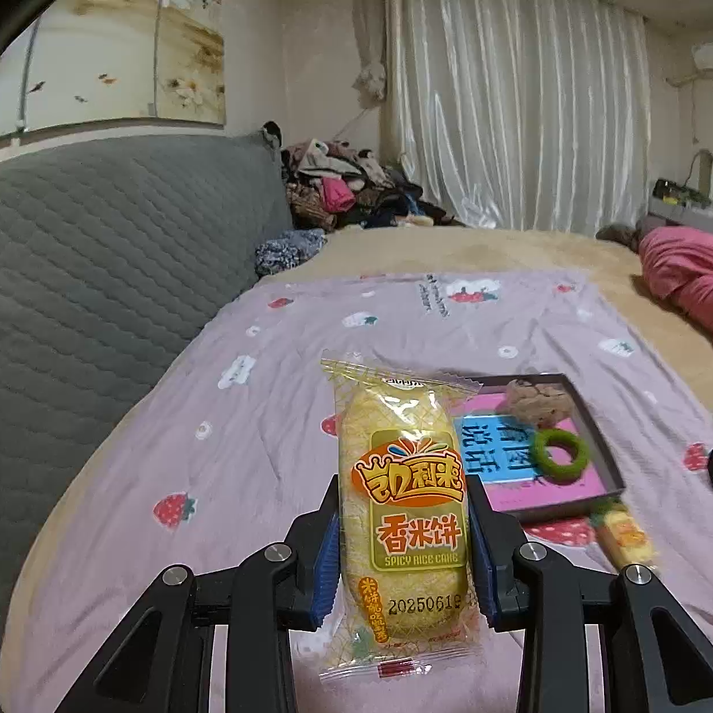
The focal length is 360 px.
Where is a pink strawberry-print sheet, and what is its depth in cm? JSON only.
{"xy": [250, 449], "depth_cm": 44.4}
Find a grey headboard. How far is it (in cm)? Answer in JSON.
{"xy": [177, 223], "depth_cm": 71.2}
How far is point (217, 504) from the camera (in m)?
0.36
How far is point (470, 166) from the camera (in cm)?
209.5
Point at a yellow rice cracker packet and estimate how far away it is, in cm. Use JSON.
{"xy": [409, 617], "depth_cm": 8.3}
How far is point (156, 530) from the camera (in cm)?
31.8
